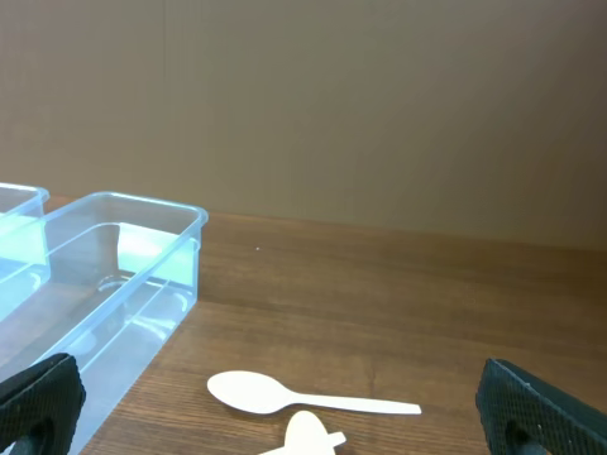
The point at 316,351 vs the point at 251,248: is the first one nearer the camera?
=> Yes
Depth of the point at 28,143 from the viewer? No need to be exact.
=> About 596 mm
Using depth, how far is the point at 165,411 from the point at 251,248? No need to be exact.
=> About 268 mm
